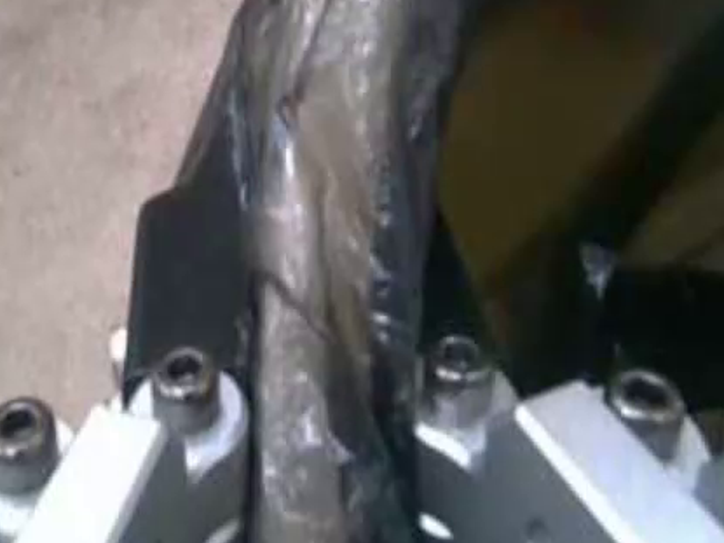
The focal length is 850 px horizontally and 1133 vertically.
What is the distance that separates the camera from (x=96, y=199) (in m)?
0.76

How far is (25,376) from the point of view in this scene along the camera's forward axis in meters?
0.66

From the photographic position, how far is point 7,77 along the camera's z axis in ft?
2.79

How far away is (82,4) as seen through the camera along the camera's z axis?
2.988ft

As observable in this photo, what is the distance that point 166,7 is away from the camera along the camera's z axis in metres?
0.90

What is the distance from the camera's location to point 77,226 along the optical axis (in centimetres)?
74.2
